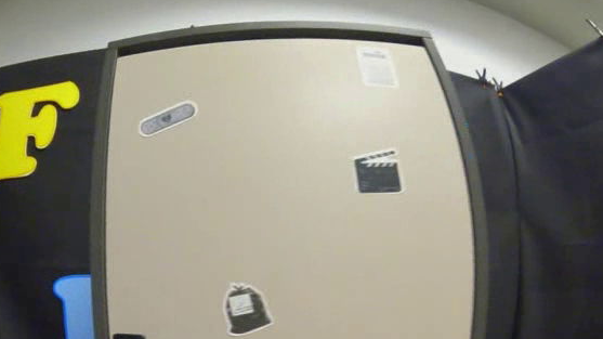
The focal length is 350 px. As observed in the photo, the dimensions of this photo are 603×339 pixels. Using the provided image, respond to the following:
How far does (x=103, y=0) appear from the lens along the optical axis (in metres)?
0.99

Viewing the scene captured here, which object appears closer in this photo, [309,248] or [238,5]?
[309,248]

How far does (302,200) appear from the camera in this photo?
1.005ft

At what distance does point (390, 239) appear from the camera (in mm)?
300

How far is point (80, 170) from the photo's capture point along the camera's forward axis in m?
0.73

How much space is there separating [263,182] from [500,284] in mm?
863

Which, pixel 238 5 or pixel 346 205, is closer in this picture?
pixel 346 205

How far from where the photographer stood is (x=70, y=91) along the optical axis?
800 millimetres

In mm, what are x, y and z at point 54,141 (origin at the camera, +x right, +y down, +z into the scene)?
(-599, -117, 738)

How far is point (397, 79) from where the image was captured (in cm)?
36.3

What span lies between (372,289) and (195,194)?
0.595 feet

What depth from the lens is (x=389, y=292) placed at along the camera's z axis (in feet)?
0.93

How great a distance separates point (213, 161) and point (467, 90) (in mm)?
1013

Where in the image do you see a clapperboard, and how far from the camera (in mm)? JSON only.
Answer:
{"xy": [379, 172], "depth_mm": 322}

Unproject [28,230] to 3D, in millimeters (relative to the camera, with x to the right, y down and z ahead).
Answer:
(-620, 128, 631)

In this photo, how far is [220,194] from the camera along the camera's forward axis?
11.92 inches

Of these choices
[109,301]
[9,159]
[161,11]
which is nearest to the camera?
[109,301]

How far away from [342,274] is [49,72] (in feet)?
3.32
